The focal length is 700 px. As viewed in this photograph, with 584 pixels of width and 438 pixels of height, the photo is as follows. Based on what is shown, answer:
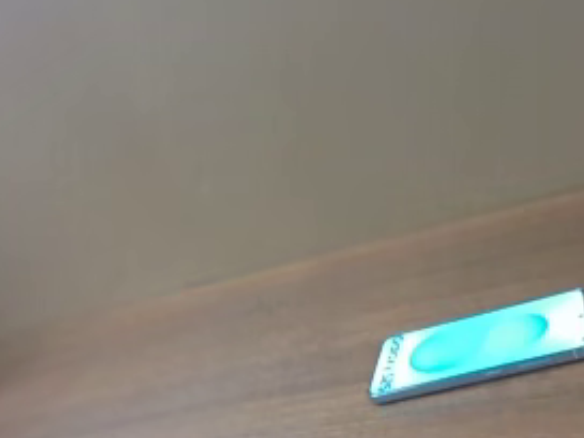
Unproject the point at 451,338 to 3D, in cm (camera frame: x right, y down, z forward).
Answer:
(10.8, 8.0, 45.8)

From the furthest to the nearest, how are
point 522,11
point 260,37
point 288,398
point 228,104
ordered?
point 228,104 > point 260,37 > point 522,11 > point 288,398

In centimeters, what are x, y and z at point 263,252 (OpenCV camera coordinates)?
(-2.8, 3.6, 74.2)

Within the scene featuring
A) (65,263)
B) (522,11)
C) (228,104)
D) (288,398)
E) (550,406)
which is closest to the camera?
(550,406)

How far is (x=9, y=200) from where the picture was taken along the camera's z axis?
33.12 inches

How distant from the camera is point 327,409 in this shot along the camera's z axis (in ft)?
1.513

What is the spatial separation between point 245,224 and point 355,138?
160mm

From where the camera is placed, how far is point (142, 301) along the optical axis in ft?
2.749

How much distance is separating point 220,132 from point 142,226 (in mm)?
160

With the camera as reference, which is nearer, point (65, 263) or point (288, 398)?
point (288, 398)

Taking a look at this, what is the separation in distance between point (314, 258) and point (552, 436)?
39.8 centimetres

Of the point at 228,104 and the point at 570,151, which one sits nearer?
the point at 570,151

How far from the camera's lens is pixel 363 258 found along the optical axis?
2.160ft

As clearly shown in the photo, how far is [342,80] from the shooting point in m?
0.623

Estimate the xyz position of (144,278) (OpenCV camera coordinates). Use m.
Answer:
(-0.165, 0.069, 0.820)

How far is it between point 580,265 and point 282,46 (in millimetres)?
321

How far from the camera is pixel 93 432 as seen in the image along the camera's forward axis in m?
0.589

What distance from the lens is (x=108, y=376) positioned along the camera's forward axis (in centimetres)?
68.4

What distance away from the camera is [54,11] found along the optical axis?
0.703 meters

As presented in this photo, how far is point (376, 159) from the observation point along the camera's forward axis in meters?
0.645

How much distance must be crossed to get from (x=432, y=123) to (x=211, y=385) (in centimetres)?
29.2

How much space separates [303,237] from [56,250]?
31.6 cm

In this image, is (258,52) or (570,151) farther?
(258,52)
